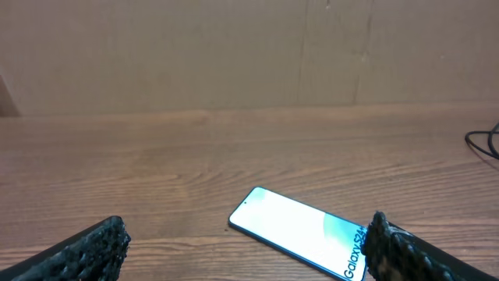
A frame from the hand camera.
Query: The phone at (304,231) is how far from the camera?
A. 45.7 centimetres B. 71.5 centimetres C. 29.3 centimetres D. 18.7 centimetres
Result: C.
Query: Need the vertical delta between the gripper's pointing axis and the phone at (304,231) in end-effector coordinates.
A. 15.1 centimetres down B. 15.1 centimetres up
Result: A.
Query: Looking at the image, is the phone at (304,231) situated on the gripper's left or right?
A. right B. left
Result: A.
